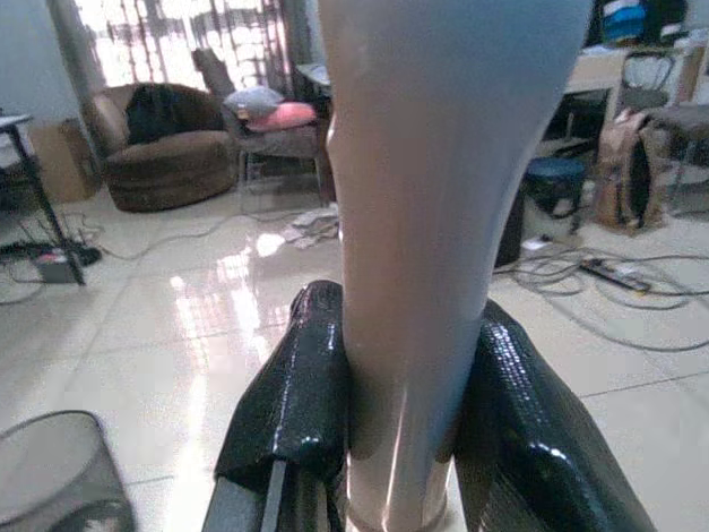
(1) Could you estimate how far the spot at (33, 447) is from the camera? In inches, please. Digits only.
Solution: 32.5
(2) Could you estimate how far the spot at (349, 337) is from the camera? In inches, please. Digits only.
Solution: 2.6
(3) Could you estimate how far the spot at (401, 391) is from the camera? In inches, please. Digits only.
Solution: 2.6
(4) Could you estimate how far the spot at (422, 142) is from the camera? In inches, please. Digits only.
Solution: 2.4
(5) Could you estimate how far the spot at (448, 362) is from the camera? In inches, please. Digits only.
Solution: 2.5
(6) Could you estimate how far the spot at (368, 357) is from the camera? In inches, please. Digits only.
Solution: 2.5
